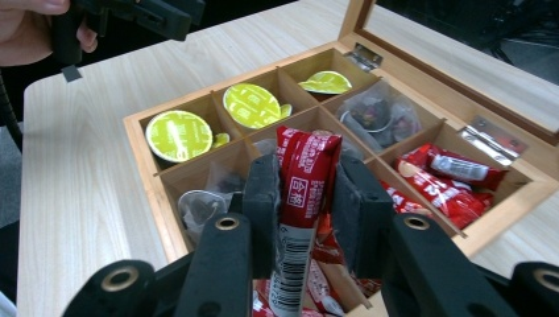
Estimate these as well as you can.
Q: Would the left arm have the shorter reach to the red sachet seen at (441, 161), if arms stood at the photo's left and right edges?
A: no
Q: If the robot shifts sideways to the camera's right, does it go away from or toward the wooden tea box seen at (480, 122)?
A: toward
